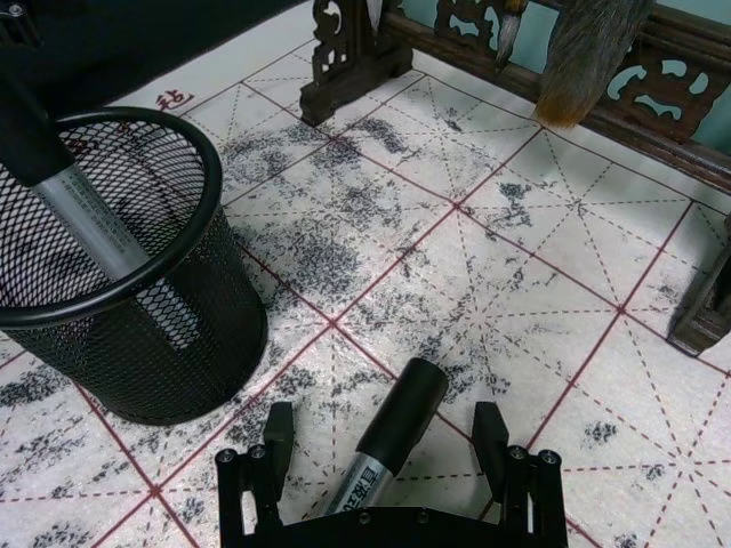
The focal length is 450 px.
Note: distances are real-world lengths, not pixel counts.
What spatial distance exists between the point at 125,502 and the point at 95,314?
100 millimetres

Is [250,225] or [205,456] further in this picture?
[250,225]

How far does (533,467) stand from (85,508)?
0.166m

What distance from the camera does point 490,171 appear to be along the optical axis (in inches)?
10.70

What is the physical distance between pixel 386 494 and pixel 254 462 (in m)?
0.065

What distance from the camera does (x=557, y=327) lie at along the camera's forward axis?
21.1 cm

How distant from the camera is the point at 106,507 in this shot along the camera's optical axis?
0.172 metres

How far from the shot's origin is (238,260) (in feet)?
0.574

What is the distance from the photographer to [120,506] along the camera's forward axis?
172mm

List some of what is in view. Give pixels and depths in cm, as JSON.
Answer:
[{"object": "pen holder", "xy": [161, 355], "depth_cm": 15.0}, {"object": "marker", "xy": [394, 424], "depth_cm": 17.3}]

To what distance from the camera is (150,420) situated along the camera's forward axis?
186 mm

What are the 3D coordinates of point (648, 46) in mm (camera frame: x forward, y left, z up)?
(182, -116, 93)

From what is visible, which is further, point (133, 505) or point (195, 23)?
point (195, 23)

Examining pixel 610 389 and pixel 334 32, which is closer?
pixel 610 389

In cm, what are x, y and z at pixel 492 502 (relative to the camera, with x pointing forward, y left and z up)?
(17.1, -5.0, -8.8)

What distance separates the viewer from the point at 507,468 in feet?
0.439

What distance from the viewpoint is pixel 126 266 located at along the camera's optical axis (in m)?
0.164

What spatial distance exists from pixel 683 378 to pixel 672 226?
0.302ft
